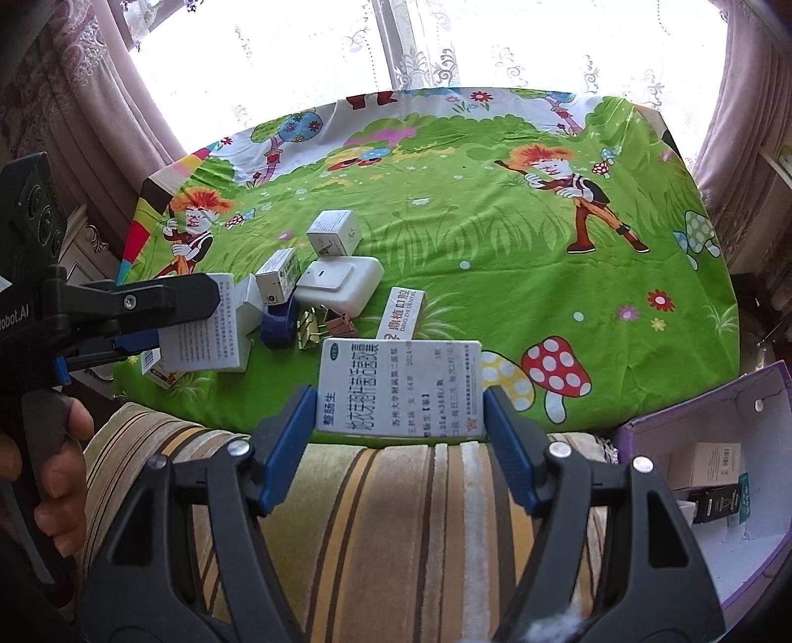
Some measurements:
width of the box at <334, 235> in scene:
2.4 in
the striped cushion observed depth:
4.3 in
